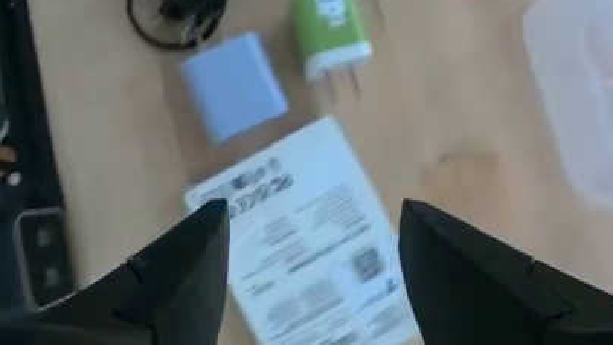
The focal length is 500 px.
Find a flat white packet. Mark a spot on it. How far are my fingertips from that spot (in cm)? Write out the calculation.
Where the fingertips would meet: pixel (324, 229), depth ~ 10.9 cm
Flat white packet: pixel (302, 249), depth ~ 23.3 cm
Ahead = object depth - fingertip depth = 23.3 - 10.9 = 12.4 cm
Right of the fingertips ~ 0.2 cm
Down from the fingertips ~ 3.1 cm
Distance = sqrt(ahead**2 + right**2 + down**2) = sqrt(12.4**2 + 0.2**2 + 3.1**2) = 12.8 cm
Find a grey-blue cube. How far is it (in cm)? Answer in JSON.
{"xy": [234, 83], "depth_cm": 23.1}
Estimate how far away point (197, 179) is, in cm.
25.1
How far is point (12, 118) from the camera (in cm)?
24.6
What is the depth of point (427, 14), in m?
0.265
